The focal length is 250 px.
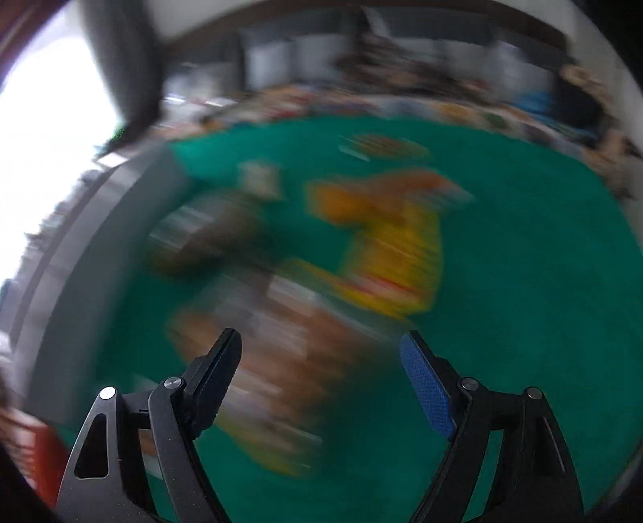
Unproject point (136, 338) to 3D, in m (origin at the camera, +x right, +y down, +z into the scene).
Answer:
(-0.209, 0.083, 0.220)

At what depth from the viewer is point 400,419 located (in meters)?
0.145

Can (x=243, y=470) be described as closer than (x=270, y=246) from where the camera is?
Yes

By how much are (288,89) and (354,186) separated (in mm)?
954

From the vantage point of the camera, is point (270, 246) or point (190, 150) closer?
point (270, 246)

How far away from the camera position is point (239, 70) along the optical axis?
959 millimetres

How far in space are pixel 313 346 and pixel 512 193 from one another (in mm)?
316

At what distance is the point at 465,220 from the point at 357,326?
6.66 inches

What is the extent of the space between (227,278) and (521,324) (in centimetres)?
28.7

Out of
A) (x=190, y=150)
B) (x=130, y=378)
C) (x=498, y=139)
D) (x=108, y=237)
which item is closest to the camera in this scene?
(x=130, y=378)

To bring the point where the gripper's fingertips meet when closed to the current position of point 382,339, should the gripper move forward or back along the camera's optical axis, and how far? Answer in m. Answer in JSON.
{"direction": "forward", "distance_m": 0.054}

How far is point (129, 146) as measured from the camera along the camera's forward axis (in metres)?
1.071

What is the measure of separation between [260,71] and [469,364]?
4.361ft

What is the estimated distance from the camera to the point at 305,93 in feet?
2.640

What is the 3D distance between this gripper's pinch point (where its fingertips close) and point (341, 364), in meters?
0.062

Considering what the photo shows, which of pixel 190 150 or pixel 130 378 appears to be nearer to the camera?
pixel 130 378

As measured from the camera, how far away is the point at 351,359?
0.582ft

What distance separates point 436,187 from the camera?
0.813 feet

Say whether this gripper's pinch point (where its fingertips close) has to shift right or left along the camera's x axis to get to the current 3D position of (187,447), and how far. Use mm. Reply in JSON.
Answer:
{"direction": "left", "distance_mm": 33}

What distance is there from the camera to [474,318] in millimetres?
176

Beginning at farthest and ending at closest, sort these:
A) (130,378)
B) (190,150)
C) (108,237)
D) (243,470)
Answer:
1. (190,150)
2. (108,237)
3. (130,378)
4. (243,470)

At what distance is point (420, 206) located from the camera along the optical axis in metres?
0.239

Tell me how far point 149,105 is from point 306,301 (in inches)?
71.50

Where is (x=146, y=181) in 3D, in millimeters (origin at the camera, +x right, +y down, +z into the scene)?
(-266, -131, 299)

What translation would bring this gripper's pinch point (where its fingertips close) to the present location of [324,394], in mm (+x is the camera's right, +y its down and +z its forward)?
(3, 57, 37)

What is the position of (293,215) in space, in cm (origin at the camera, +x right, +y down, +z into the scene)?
(-2.9, -6.0, 28.3)

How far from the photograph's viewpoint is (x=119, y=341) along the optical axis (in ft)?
0.723
